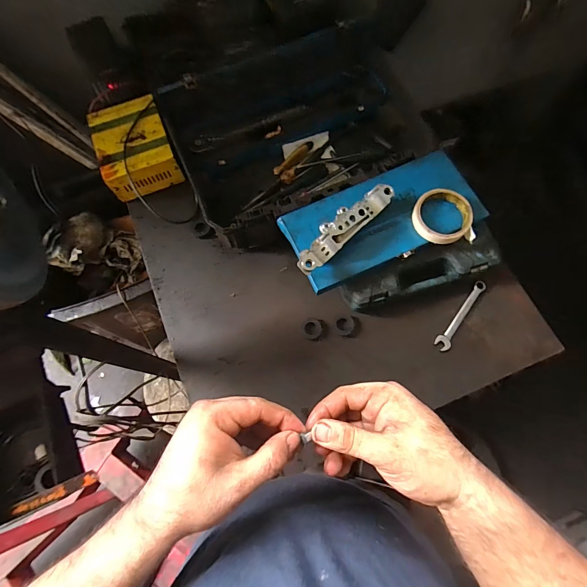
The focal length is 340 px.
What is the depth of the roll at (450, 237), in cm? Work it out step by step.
Edge pixels: (411, 216), (473, 216)
Real span ~ 10.1 cm
Apparent span = 473 - 411 = 62 px
Distance = focal length * real span / apparent span = 340 * 10.1 / 62 = 55.4 cm
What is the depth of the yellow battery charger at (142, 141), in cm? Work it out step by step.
Edge pixels: (116, 105), (149, 195)
Real span ~ 19.3 cm
Apparent span = sqrt((149 - 116)**2 + (195 - 105)**2) = 96 px
Distance = focal length * real span / apparent span = 340 * 19.3 / 96 = 68.4 cm
